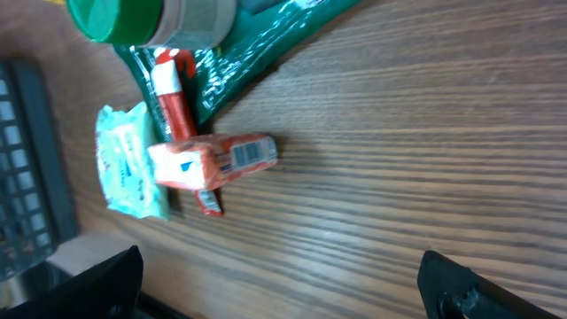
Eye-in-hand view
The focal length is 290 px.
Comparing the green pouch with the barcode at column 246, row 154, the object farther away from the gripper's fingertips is the green pouch.
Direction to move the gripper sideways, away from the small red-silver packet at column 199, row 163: right.
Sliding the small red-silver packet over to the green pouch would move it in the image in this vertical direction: up.
